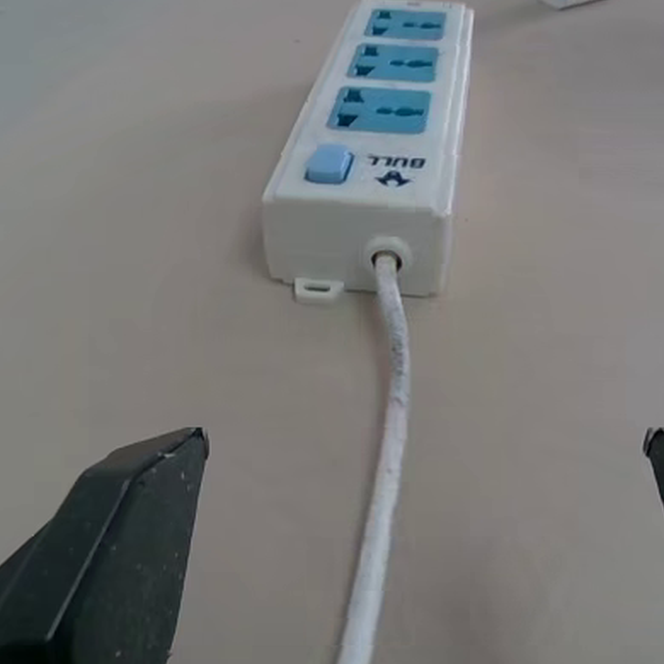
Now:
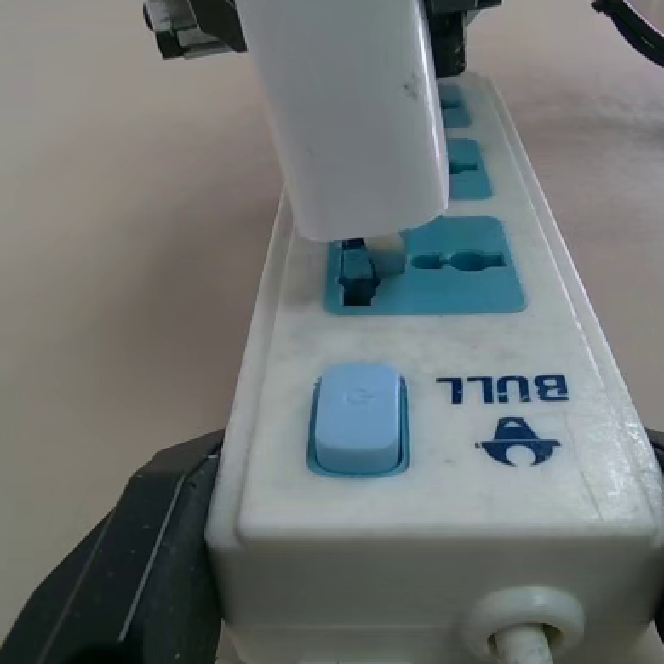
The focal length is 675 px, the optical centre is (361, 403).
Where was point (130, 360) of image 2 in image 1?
hidden
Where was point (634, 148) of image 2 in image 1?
out of view
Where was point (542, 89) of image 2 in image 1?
out of view
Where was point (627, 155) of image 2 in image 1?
out of view
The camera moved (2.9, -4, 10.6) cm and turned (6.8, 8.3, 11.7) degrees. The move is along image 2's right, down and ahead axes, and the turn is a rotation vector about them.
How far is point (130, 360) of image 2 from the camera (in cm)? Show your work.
In image 1: hidden, so can't triangulate
Depth by eye ≈ 15.5 cm
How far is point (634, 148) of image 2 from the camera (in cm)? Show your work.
In image 1: out of view, so can't triangulate
Depth by eye ≈ 23.3 cm
